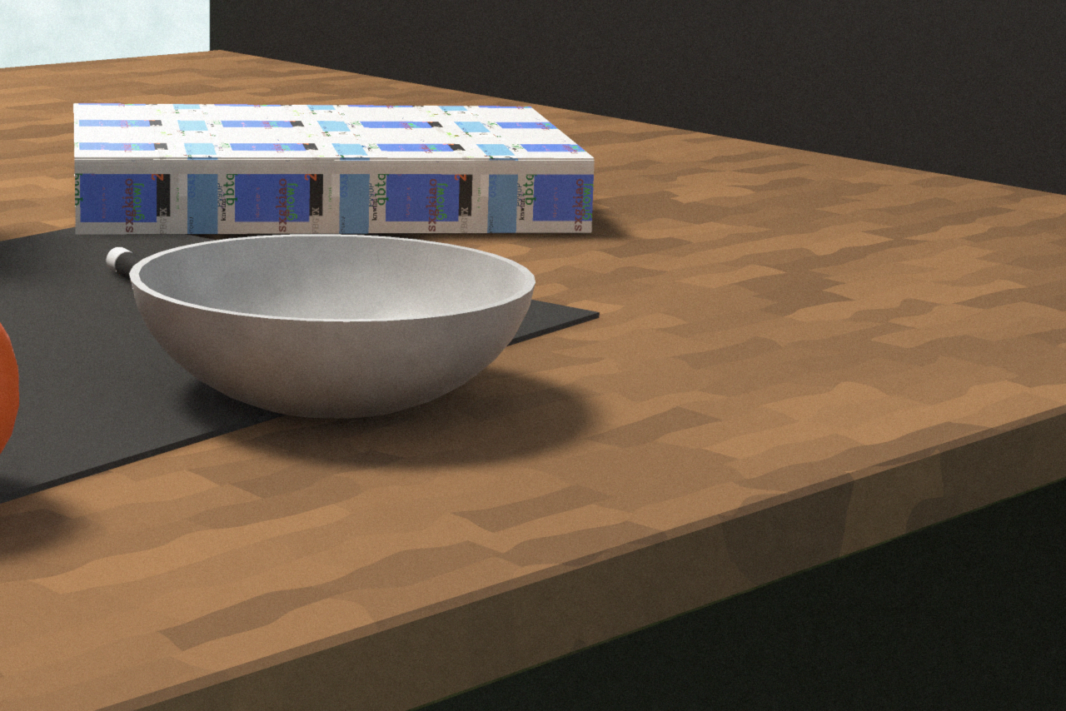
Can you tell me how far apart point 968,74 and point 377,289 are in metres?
0.517

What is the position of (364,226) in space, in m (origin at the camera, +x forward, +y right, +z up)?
(1.061, -0.075, 0.057)

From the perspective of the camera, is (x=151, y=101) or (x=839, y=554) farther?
(x=151, y=101)

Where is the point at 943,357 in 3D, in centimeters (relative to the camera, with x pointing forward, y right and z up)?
(88.6, 15.2, -0.1)

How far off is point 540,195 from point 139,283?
1.108ft

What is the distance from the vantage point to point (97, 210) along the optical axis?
1038 mm

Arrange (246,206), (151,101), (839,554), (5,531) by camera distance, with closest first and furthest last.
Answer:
(5,531) → (839,554) → (246,206) → (151,101)

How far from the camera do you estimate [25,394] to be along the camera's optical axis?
0.785m

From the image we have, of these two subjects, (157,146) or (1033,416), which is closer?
(1033,416)

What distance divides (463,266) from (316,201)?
235mm

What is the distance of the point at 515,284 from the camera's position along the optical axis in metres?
0.805

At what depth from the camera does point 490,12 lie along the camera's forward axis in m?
1.497

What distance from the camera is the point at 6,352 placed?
65.9 centimetres

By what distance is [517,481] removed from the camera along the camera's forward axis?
0.718 m

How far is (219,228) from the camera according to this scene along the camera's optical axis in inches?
41.32

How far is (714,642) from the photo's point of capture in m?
1.448

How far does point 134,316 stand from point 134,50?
224.9 cm
